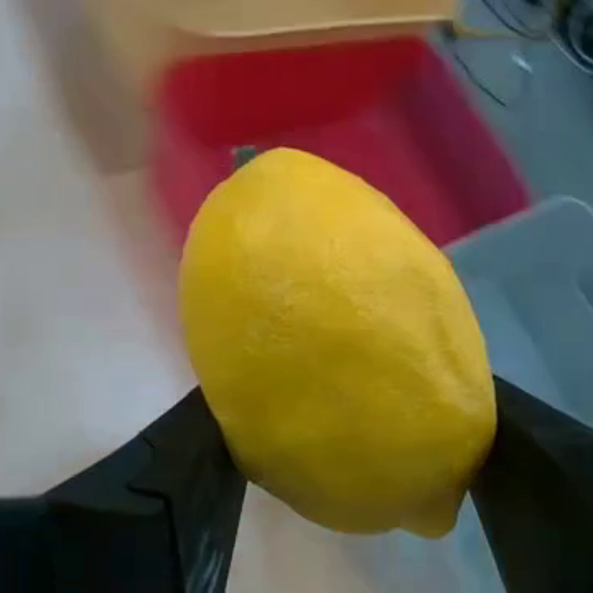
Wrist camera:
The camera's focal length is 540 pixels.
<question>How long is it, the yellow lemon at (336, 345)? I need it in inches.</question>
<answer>2.7 in</answer>
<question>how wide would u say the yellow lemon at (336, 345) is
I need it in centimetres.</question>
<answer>4.3 cm</answer>
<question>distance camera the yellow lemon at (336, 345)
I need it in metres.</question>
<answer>0.077 m</answer>
